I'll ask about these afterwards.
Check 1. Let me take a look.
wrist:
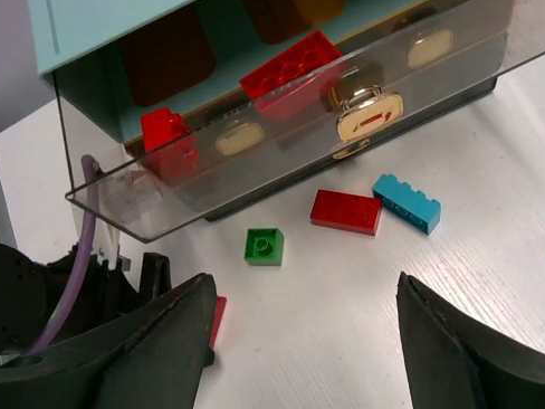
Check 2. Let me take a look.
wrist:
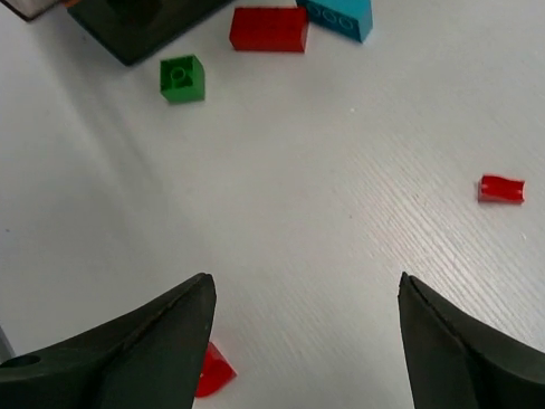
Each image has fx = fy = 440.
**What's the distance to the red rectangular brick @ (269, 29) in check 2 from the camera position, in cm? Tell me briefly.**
37.0 cm, roughly.

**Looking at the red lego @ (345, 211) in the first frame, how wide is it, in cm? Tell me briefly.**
Maybe 3.6 cm.

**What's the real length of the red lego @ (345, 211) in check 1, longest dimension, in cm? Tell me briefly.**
Approximately 6.6 cm.

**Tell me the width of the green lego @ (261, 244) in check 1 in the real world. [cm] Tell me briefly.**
roughly 3.8 cm

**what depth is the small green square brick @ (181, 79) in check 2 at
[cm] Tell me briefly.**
Around 37.0 cm.

